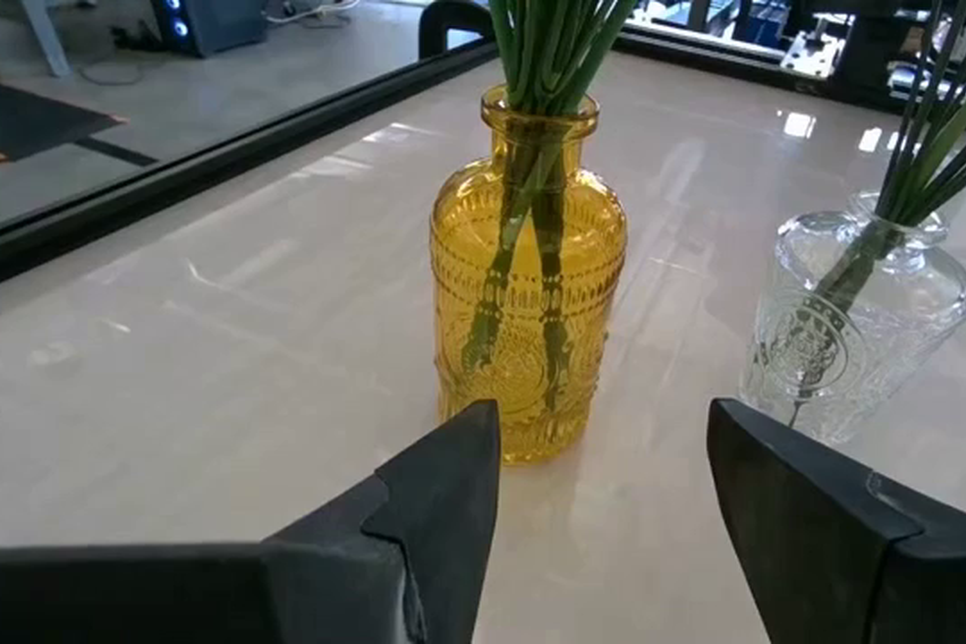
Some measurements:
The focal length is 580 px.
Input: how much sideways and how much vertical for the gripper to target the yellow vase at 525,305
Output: left by 0.7 inches, up by 0.1 inches
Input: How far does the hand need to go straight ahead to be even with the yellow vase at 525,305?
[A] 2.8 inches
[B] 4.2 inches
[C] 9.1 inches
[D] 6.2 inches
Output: A
